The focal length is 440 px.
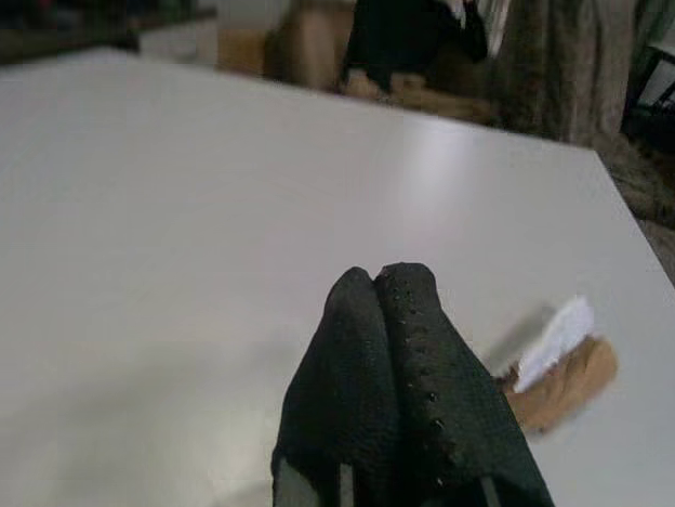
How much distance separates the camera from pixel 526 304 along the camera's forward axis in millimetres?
281

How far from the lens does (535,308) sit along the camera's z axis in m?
0.28

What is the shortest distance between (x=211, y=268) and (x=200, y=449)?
0.402 feet

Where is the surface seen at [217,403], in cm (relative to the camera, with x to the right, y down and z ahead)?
(-5.5, 6.9, 20.0)

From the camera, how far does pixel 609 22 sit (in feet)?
2.64

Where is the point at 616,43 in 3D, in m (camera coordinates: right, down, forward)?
(0.545, -0.410, 0.850)

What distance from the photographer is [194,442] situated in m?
0.18

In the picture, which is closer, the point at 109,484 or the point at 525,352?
the point at 109,484

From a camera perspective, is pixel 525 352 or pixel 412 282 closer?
pixel 412 282

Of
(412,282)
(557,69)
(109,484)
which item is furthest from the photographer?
(557,69)

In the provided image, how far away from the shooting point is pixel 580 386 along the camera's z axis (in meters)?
0.23

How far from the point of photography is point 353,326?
6.9cm

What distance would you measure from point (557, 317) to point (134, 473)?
22.6cm

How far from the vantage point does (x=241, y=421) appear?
0.635 ft

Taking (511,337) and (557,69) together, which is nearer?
(511,337)

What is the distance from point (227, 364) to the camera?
218mm

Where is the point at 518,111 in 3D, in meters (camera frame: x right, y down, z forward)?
(0.384, -0.302, 0.923)

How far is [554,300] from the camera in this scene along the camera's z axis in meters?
0.29

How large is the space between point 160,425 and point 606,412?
0.22 m

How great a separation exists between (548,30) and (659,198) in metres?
0.62

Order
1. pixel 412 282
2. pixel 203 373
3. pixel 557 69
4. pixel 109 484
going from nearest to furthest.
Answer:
pixel 412 282 → pixel 109 484 → pixel 203 373 → pixel 557 69

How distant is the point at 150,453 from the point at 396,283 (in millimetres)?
148

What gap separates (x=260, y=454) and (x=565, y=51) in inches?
32.78
